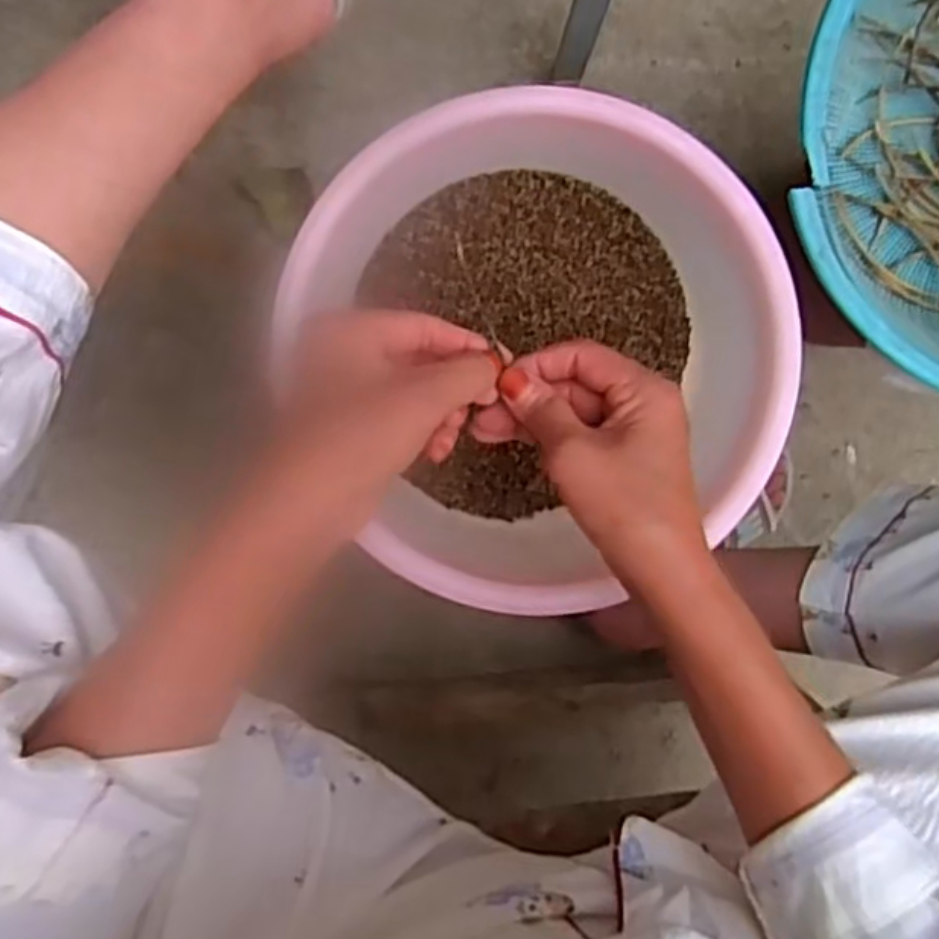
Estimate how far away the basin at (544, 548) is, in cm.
54.5
